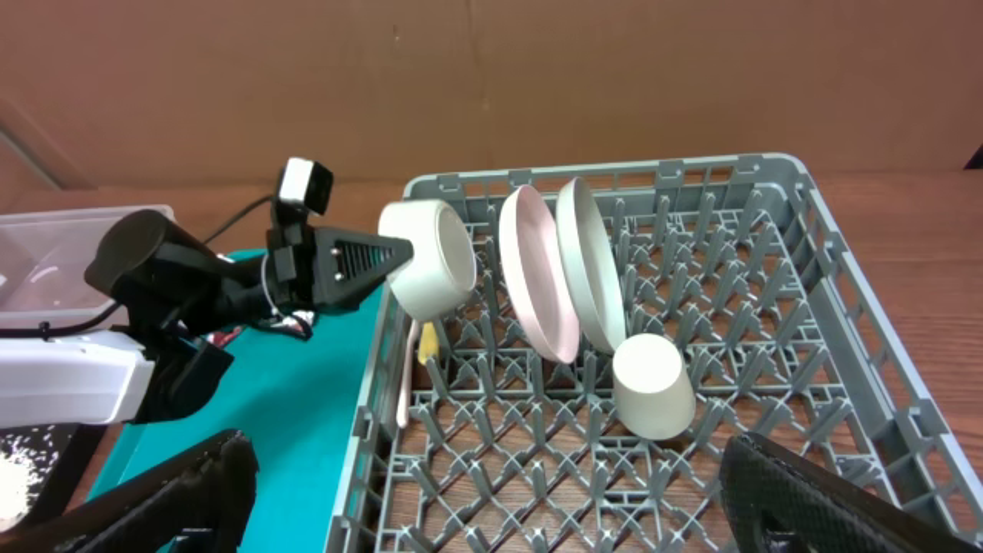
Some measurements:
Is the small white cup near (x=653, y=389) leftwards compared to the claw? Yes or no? no
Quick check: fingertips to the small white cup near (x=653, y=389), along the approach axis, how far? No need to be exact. 27 centimetres from the fingertips.
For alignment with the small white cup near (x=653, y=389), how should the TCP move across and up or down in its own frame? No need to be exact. Shift 14 centimetres right and 19 centimetres down.
